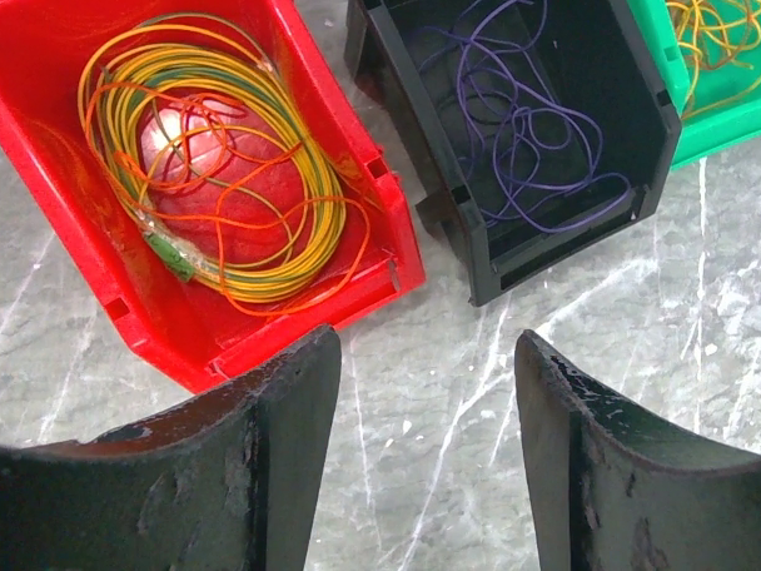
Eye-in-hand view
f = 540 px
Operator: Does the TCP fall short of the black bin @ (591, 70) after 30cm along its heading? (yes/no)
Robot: no
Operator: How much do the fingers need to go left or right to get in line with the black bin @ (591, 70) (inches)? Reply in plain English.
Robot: The lateral shift required before the jaws line up with the black bin @ (591, 70) is 3.2in to the right.
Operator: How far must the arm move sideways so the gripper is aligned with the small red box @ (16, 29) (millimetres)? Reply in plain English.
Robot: The left/right gap between the gripper fingers and the small red box @ (16, 29) measures 159mm to the left.
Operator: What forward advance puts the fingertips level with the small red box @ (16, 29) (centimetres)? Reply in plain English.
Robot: The along-axis distance from the fingertips to the small red box @ (16, 29) works out to 11.8cm.
